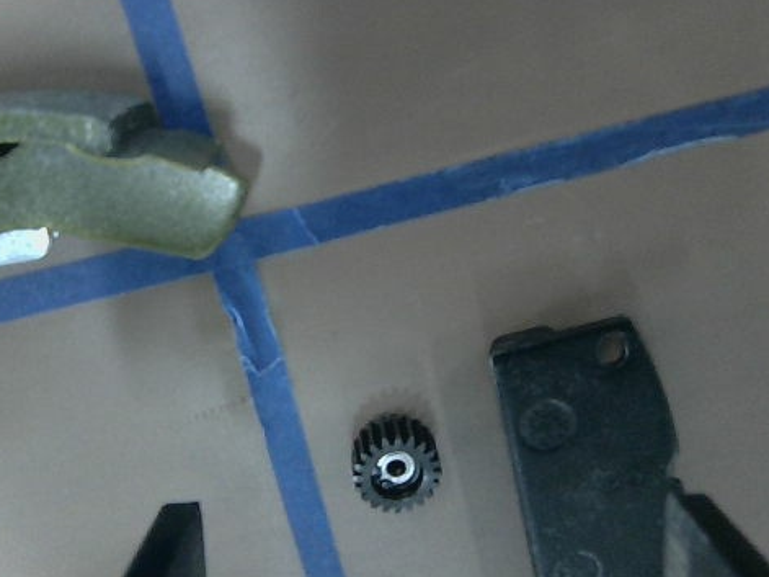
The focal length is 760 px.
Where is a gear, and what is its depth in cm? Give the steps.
Position in the image: (395, 468)
Endpoints: (396, 414), (396, 510)
Size in the image = 510 - 414 = 96 px
Physical size ≈ 2.4 cm
Depth = focal length · physical size / size in the image = 760 · 2.4 / 96 = 19.0 cm
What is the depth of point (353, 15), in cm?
16.0
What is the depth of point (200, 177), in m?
0.15
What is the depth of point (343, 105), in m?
0.17
